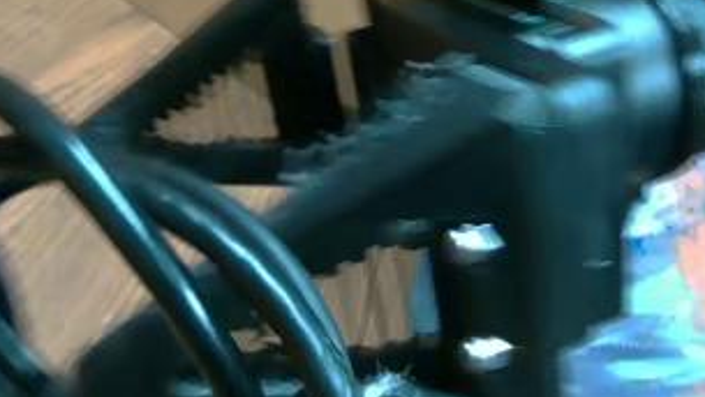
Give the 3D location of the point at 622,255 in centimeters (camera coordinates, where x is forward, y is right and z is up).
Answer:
(14.5, 5.2, -1.1)

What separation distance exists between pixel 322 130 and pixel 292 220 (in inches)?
4.44

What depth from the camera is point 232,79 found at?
0.21 metres

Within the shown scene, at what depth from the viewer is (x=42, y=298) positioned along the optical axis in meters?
0.55

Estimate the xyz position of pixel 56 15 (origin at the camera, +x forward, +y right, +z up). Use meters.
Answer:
(0.765, -0.303, 0.189)

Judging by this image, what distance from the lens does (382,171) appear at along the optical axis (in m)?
0.11

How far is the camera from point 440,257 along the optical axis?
0.12 metres

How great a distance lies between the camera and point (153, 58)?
2.662ft

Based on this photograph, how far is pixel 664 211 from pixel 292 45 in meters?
0.79

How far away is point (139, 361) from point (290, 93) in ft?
0.38

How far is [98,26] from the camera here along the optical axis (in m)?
0.79

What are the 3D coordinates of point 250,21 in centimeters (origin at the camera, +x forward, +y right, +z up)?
(20.5, -2.8, 4.9)

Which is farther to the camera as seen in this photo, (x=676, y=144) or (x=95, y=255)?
(x=95, y=255)

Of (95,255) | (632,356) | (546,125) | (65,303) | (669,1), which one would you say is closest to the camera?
(546,125)

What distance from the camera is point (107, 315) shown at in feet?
1.88

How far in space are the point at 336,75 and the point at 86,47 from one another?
611mm

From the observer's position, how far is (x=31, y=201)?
598 millimetres

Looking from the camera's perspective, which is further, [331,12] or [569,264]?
[331,12]

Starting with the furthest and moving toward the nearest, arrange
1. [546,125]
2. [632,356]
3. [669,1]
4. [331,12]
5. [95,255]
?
[632,356] > [331,12] > [95,255] > [669,1] > [546,125]

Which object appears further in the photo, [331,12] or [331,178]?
[331,12]

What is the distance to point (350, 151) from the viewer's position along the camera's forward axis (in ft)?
0.38

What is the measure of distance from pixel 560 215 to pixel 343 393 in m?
0.05

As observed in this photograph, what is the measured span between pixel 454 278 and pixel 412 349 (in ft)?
0.06
